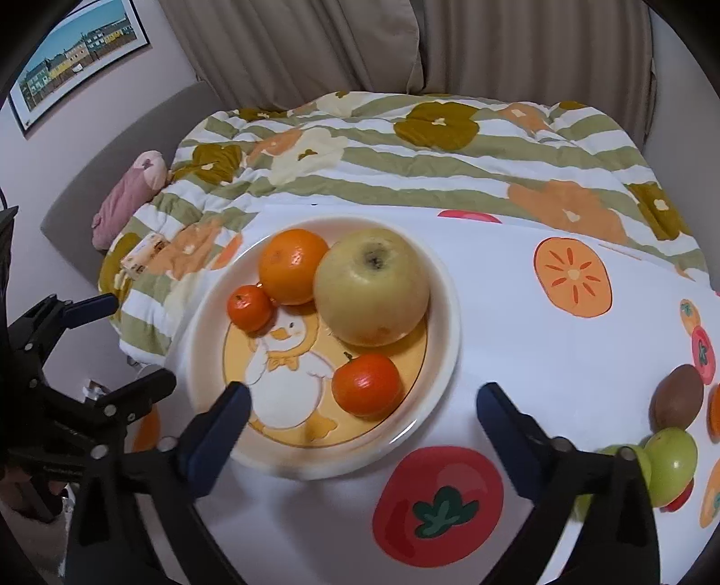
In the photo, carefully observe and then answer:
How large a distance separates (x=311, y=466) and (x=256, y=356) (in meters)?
0.102

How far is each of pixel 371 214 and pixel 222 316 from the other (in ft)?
0.578

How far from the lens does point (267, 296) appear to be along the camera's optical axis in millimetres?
204

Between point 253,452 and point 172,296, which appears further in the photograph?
point 172,296

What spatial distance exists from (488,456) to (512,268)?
144 mm

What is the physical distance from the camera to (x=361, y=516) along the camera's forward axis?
0.436ft

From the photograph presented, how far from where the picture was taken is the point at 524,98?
73.5 centimetres

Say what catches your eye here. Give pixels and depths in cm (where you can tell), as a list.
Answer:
- white fruit-print cloth (518, 279): 19.1 cm
- cream plate (446, 315): 15.8 cm
- brown kiwi (679, 397)
- green fruit (671, 464)
- yellow apple (371, 288): 14.3 cm

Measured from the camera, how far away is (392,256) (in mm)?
149

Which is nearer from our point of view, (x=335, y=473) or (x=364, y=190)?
(x=335, y=473)

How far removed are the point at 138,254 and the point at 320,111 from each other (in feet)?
2.954

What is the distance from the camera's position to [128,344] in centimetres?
53.1

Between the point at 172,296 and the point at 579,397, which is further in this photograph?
the point at 172,296

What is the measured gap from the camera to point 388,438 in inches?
4.97

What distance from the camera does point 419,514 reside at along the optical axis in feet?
0.417

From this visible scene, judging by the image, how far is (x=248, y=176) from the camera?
0.739 m

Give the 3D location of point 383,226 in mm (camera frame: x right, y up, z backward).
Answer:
(18, 62, -204)

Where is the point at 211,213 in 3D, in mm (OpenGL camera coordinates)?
(-445, 282, -711)
